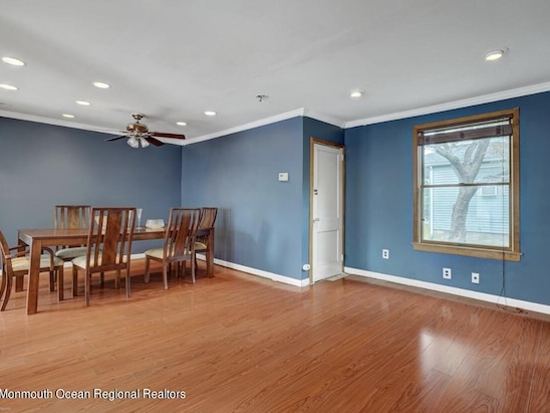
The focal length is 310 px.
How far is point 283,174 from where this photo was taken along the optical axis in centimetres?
424

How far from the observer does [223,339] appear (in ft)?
8.24

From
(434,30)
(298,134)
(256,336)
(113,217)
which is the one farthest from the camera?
(298,134)

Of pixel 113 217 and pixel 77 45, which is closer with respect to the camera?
pixel 77 45

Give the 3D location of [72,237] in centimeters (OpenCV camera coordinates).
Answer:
(-208, 32, 320)

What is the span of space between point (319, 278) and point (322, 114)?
2288mm

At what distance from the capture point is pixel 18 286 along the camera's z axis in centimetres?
362

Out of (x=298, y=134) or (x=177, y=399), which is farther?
(x=298, y=134)

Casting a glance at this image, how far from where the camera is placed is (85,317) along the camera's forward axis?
9.65ft

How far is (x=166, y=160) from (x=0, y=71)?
3.14 m

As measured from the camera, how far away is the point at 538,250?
3.15 m

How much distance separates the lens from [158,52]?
254 centimetres

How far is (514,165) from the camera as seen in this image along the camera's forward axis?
3.27 metres

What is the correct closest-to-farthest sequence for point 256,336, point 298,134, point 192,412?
point 192,412 → point 256,336 → point 298,134

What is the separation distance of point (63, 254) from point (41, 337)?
1468mm

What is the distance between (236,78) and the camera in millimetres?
3068

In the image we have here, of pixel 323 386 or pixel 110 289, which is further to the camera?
pixel 110 289

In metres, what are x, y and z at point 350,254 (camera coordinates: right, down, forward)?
(1.16, 0.73, 4.68)

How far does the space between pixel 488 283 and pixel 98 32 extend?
4.41 metres

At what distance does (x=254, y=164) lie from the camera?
4692mm

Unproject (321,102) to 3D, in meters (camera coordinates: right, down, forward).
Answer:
(0.57, -1.27, 3.77)

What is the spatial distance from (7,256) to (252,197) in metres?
2.91

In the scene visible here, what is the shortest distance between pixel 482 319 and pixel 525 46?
238cm
